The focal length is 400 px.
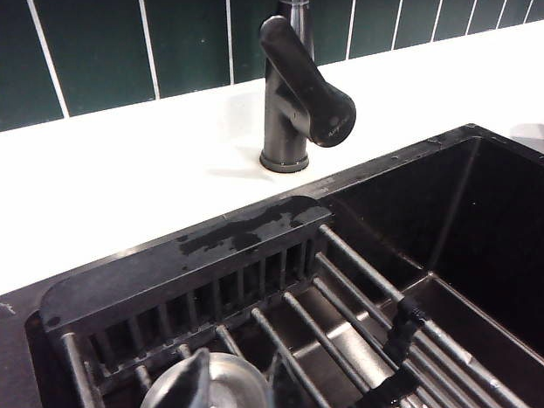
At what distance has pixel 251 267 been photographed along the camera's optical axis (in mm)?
303

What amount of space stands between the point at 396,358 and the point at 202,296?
147mm

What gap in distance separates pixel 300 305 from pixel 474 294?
27.3 centimetres

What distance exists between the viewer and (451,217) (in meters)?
0.486

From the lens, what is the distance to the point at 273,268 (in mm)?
320

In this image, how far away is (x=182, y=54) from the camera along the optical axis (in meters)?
0.359

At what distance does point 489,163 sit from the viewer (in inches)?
17.04

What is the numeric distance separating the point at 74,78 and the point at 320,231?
231 mm

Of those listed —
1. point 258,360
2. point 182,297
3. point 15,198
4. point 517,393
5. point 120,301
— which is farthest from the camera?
point 517,393

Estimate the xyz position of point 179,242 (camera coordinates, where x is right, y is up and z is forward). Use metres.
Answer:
(-0.067, -0.028, 0.287)

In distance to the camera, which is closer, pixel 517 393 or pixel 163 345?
pixel 163 345

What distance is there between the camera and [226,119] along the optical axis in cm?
40.3

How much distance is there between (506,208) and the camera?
432mm

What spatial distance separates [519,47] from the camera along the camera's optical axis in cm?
64.9

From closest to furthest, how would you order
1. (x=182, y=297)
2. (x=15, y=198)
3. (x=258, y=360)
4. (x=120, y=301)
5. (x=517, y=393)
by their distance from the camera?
(x=120, y=301)
(x=182, y=297)
(x=258, y=360)
(x=15, y=198)
(x=517, y=393)

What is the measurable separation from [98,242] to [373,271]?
8.00 inches

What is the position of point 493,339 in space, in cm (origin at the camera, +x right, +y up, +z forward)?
(26.1, -15.9, 46.2)

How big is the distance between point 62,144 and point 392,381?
0.316 metres

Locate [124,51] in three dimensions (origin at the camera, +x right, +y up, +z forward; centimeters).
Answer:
(-12.1, 12.6, 33.1)

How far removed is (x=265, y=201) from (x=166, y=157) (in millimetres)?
119

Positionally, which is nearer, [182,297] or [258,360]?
[182,297]

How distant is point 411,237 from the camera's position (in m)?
0.467

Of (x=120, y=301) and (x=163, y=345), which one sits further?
(x=163, y=345)
